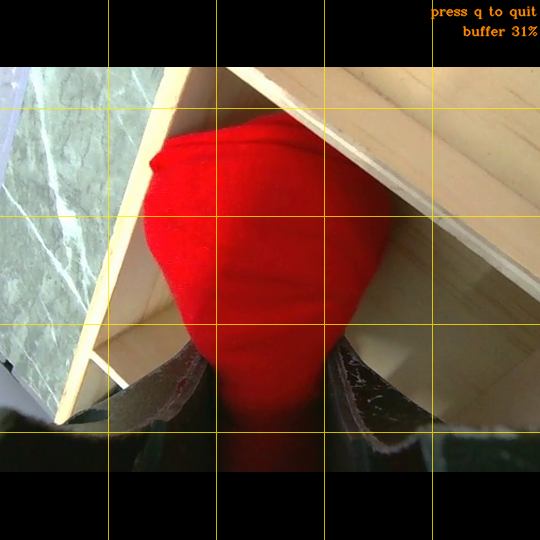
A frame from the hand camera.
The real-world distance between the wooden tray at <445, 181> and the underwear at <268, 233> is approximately 39 mm.
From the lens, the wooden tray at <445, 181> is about 95 mm away.
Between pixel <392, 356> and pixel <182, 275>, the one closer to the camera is pixel <182, 275>.
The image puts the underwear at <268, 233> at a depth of 102 mm.
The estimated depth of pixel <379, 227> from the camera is 112 mm.
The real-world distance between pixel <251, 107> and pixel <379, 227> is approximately 51 mm.
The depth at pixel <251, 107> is 131 mm.
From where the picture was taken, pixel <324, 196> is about 102 mm away.
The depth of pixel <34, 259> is 246 mm.
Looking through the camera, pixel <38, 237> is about 237 mm away.
